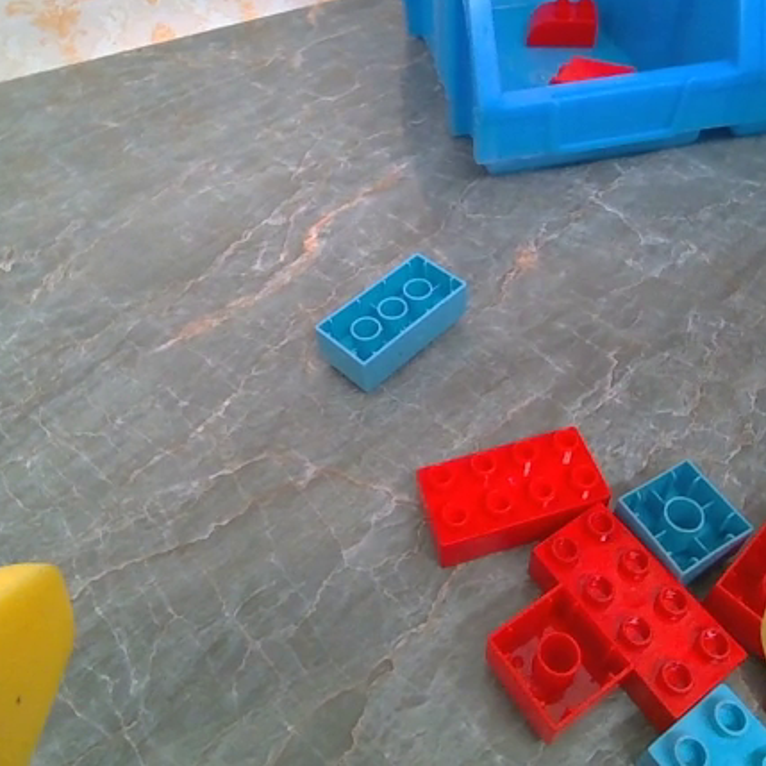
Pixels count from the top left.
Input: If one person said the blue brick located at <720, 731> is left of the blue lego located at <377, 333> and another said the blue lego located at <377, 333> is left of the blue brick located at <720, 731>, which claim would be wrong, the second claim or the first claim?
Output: The first claim
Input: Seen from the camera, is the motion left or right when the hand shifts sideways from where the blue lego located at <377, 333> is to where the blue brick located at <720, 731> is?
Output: Right
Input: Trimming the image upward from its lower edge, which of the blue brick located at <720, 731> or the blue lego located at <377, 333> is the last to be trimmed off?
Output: The blue lego
